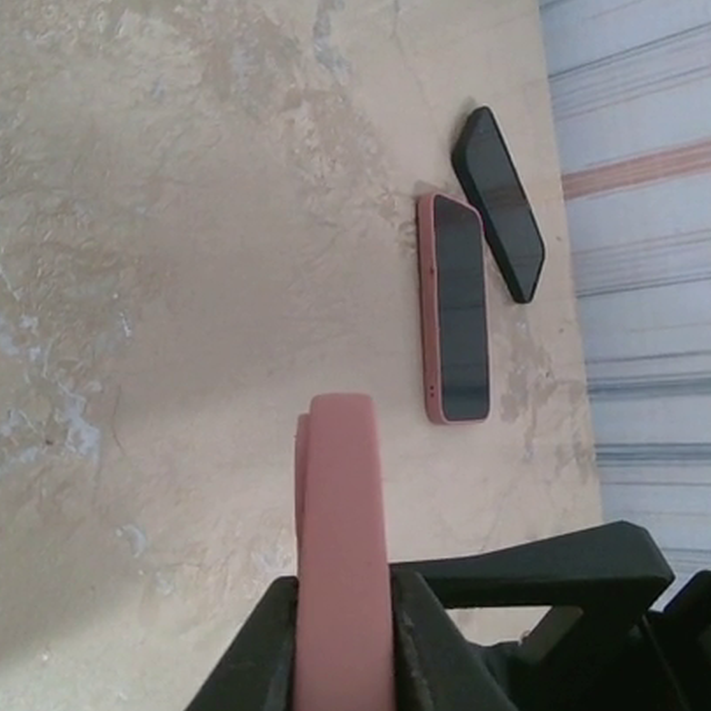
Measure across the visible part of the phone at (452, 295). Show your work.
Actual span ≈ 14.7 cm
Opposite edges: (448, 198), (459, 422)
Span in pixels = √((459 - 448)² + (422 - 198)²) = 224 px
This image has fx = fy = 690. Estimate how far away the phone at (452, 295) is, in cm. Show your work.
Distance = focal length × actual span / span in pixels = 690 × 14.7 / 224 = 45.3 cm
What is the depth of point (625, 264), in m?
0.719
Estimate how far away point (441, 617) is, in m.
0.079
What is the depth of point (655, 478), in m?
0.736
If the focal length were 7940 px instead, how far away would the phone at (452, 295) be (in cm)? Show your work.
Distance = focal length × actual span / span in pixels = 7940 × 14.7 / 224 = 521.1 cm
